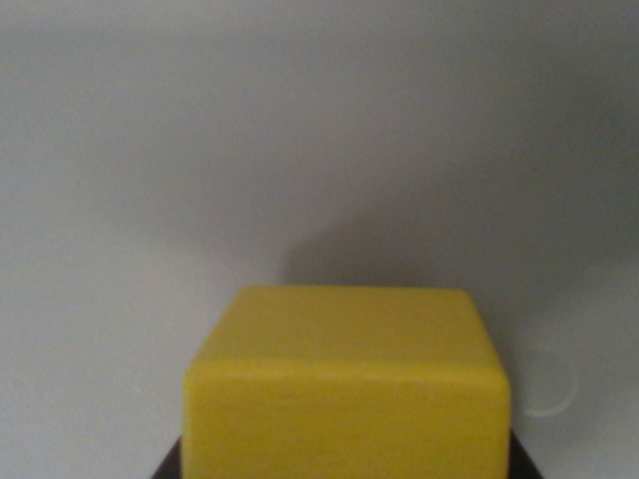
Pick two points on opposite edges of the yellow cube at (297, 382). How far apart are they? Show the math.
True size ≈ 4.2 cm
Edge pixels: (184, 382), (506, 382)
Size in pixels = 506 - 184 = 322 px
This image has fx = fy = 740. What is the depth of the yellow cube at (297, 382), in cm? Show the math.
Distance = focal length * true size / size in pixels = 740 * 4.2 / 322 = 9.7 cm
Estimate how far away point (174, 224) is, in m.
0.15
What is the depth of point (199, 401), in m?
0.10
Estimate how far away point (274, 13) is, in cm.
13.8
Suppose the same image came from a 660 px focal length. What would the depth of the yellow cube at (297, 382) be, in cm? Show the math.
Distance = focal length * true size / size in pixels = 660 * 4.2 / 322 = 8.6 cm
